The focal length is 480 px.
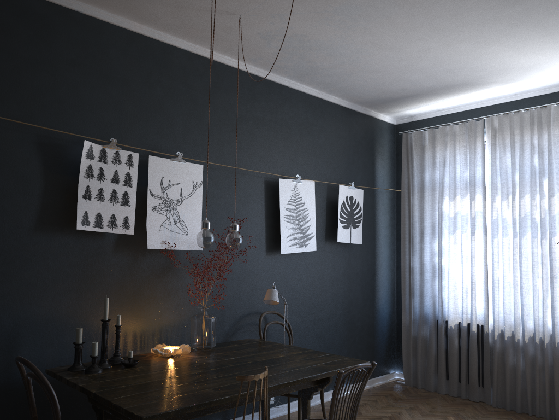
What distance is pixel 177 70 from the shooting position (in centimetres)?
365

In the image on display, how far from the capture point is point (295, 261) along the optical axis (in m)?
4.46

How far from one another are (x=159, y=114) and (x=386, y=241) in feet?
10.1

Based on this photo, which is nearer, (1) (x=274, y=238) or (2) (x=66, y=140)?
(2) (x=66, y=140)

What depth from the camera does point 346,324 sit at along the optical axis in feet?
16.2

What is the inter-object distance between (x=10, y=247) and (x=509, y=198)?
4157 mm

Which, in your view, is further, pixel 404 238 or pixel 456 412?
pixel 404 238

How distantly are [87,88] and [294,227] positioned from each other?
2.04 m

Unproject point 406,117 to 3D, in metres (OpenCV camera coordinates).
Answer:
(1.48, -1.16, 5.61)

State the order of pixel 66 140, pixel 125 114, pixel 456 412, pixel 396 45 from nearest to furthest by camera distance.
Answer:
pixel 66 140 < pixel 125 114 < pixel 396 45 < pixel 456 412

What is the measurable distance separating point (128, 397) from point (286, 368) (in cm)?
98

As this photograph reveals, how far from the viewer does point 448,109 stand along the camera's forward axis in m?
5.25

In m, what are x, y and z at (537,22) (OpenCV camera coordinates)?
(1.76, -1.33, 3.30)

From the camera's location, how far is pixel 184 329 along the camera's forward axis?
3600 millimetres

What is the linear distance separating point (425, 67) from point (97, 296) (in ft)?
10.4

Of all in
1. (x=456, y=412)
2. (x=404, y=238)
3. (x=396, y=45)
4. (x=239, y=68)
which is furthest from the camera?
(x=404, y=238)

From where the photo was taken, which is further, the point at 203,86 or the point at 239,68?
the point at 239,68

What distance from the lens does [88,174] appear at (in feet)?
9.99

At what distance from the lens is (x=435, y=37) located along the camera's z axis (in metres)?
3.55

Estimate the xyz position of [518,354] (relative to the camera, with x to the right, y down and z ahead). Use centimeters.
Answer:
(217, 124, 440)

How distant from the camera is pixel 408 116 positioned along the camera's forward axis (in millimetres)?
5568

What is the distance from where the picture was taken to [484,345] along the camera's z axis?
15.3 ft

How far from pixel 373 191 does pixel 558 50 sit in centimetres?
222
